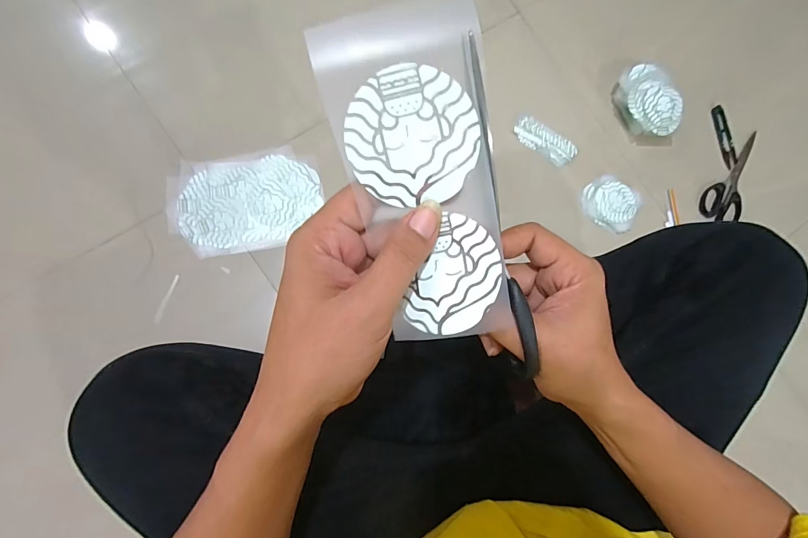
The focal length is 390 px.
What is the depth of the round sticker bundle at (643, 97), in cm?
66.5
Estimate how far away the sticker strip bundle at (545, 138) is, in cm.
64.9
